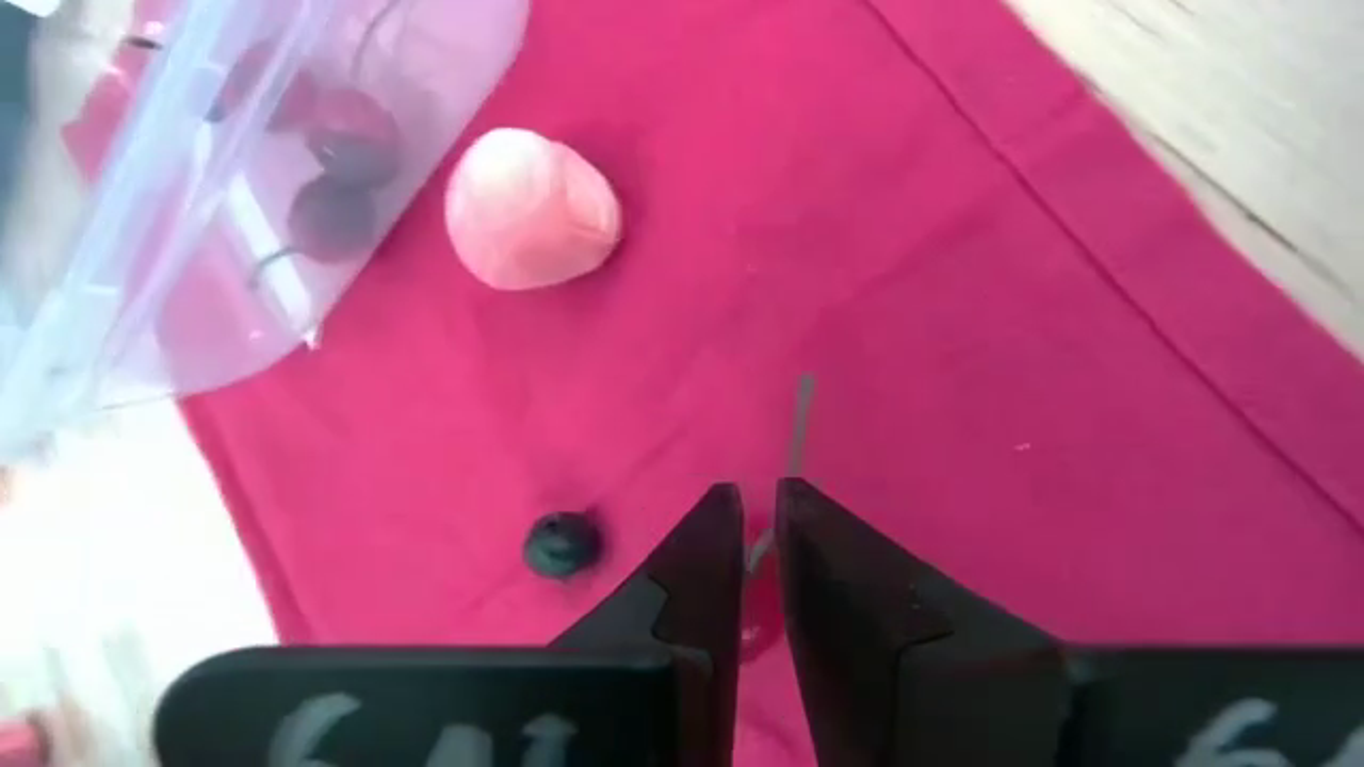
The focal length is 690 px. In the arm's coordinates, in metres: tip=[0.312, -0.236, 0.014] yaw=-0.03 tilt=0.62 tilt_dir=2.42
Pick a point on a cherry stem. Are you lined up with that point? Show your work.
Cherry stem: pixel (800, 429)
Spot straight below the gripper: (793, 498)
Gap right in the picture ≈ 0.002 m
Gap up in the picture ≈ 0.013 m
Picture right, in the arm's axes = (cos(yaw), sin(yaw)) = (cos(-0.03), sin(-0.03)) = (1.000, -0.030)
Picture up, in the arm's axes = (-sin(yaw), cos(yaw)) = (0.030, 1.000)
Move = gap right × picture right + gap up × picture up = 0.002 × (1.000, -0.030) + 0.013 × (0.030, 1.000) = (0.002, 0.013) m
New position = tip + move = (0.312, -0.236) + (0.002, 0.013) = (0.314, -0.223) m
Distance to move = √(0.002² + 0.013²) = 0.013 m
Lined up (within 0.02 m)? 0.013 < 0.02, so yes
